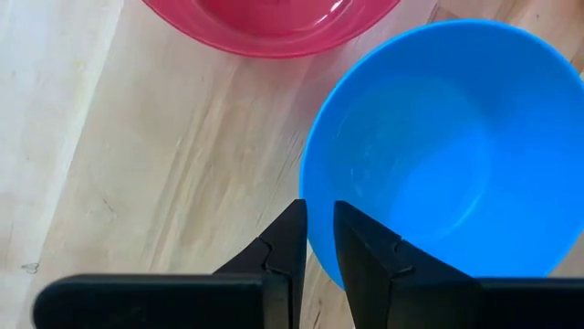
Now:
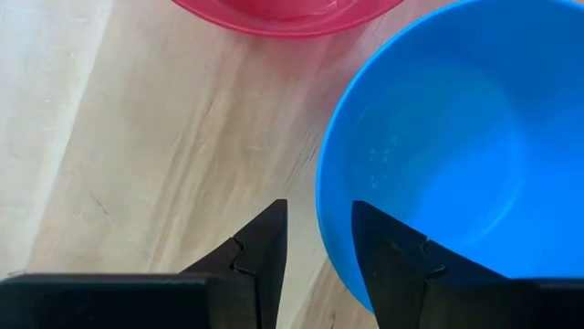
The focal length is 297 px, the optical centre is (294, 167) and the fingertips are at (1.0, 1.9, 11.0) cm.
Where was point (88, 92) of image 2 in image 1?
[96, 101]
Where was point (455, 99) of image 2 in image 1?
[426, 107]
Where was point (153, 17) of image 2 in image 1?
[154, 34]
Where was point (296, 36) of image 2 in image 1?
[282, 56]
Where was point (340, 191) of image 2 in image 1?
[323, 189]
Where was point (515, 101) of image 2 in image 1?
[479, 109]
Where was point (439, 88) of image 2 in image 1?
[411, 97]
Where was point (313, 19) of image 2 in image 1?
[300, 35]
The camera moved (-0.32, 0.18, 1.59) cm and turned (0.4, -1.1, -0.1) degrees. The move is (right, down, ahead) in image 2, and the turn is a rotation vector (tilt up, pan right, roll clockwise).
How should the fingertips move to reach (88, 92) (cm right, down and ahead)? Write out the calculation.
Same point in image 1: (96, 101)
Lens distortion: small, but the point shifts too little to triangulate reliably
Depth ≈ 13.3 cm
Right of the camera = (x - centre x) · depth / focal length = (88 - 294) · 13.3 / 297 = -9.2 cm
Down from the camera = (y - centre y) · depth / focal length = (92 - 167) · 13.3 / 297 = -3.4 cm
From the fingertips = (right, down, depth) - fingertips = (-9.2, -3.4, 13.3) - (1.0, 1.9, 11.0) = (-10.2, -5.3, 2.3) cm
Between the fingers? no
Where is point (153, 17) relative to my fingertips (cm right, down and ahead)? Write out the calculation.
Same point in image 1: (154, 34)
Lens distortion: small
With the camera's turn undone = (154, 34) rotated by (-0.4, 1.1, 0.1) degrees = (162, 37)
Parallax in y = 37 - 17 = 20 px
Pixels from centre = 37 - 167 = -130 px
Depth = (focal length · move down - pixels from centre · move ahead) / parallax = (297 · 0.18 - (-130) · 1.59) / 20 = (53.46 - (-206.7)) / 20 = 260.16 / 20 = 13.0 cm
Right of the camera = (x - centre x) · depth / focal length = (153 - 294) · 13.0 / 297 = -6.2 cm
Down from the camera = (y - centre y) · depth / focal length = (17 - 167) · 13.0 / 297 = -6.6 cm
From the fingertips = (right, down, depth) - fingertips = (-6.2, -6.6, 13.0) - (1.0, 1.9, 11.0) = (-7.2, -8.5, 2.0) cm
Between the fingers? no
